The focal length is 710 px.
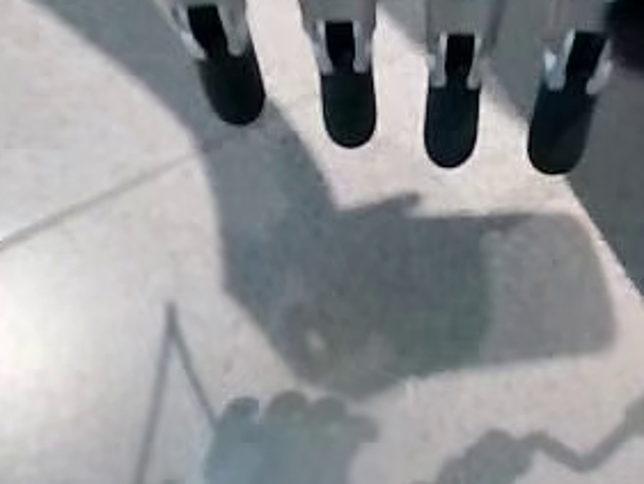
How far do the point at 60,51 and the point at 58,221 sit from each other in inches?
4.12

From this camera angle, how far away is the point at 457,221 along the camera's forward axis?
492mm

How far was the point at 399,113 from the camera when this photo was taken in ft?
1.679

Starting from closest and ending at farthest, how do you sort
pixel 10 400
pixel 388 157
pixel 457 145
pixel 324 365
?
pixel 457 145 < pixel 10 400 < pixel 324 365 < pixel 388 157

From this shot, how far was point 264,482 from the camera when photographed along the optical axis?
402mm

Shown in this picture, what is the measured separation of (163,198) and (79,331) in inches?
3.63

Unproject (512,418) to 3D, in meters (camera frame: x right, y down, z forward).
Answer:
(0.125, 0.115, 0.453)

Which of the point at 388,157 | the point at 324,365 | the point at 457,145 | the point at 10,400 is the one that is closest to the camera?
the point at 457,145

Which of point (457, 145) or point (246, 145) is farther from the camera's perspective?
point (246, 145)

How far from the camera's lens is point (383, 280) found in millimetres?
463

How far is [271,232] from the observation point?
1.496 ft

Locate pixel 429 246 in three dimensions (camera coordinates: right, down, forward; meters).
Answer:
(0.072, 0.002, 0.479)

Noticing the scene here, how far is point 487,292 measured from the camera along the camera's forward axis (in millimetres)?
480

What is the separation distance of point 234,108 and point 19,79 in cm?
28.9

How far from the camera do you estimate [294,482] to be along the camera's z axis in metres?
0.405

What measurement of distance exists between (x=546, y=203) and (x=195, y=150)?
9.60 inches

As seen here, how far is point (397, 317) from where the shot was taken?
0.456 meters

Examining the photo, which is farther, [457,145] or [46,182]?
[46,182]

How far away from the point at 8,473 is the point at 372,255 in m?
0.239

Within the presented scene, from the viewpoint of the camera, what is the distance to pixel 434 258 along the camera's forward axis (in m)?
0.478

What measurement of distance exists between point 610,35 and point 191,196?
0.361m

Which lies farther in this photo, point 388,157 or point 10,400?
point 388,157

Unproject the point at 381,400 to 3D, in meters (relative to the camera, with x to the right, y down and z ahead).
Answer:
(0.036, 0.097, 0.436)
